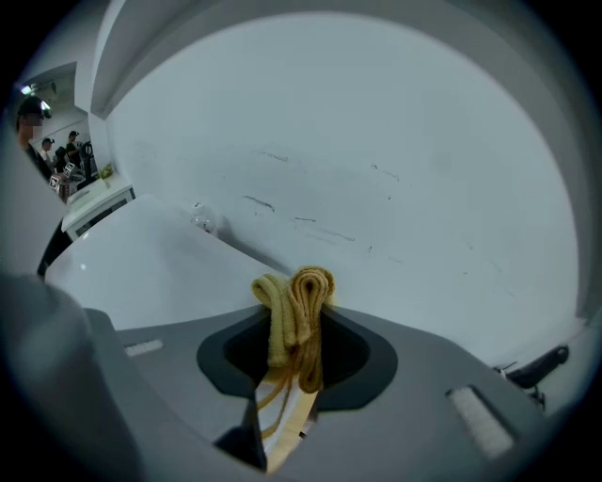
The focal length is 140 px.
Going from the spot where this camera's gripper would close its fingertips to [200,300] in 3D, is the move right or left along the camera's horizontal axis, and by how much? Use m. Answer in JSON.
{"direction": "left", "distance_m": 0.094}

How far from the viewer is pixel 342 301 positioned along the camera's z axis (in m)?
0.357

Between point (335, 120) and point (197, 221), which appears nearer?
point (335, 120)

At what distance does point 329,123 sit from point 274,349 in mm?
254

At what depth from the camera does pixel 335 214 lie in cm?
23.9

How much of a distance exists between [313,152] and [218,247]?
0.626 ft

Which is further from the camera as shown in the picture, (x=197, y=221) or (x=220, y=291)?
(x=197, y=221)

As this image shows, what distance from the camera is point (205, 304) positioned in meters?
0.118

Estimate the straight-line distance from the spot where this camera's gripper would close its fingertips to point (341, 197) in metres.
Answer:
0.178

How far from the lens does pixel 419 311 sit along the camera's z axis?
284 millimetres

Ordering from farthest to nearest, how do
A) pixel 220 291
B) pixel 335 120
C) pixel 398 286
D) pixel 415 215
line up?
1. pixel 398 286
2. pixel 415 215
3. pixel 335 120
4. pixel 220 291

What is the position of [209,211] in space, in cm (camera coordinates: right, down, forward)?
(-26.5, -7.5, 36.4)

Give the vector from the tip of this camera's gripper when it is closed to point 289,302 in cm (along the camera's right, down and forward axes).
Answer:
(-0.1, -1.0, -1.8)

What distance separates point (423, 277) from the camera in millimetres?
234

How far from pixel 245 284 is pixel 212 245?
0.075 metres

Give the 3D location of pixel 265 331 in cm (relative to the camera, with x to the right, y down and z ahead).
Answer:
(-2.2, 5.9, 7.7)

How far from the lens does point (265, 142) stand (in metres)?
0.211

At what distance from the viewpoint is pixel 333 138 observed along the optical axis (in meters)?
0.176

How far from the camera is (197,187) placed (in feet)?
1.089

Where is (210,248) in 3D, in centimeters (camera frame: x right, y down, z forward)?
(-11.7, 1.4, 16.4)

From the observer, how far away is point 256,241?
0.351 meters

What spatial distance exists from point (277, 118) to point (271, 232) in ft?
0.727

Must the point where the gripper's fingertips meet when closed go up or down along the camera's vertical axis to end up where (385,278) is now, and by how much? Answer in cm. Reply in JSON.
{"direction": "down", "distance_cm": 3.3}

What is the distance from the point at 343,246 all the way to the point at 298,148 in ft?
0.623

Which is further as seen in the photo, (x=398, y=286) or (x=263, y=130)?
(x=398, y=286)

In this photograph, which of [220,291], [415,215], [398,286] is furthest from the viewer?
[398,286]

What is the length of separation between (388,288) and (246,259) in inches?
11.82
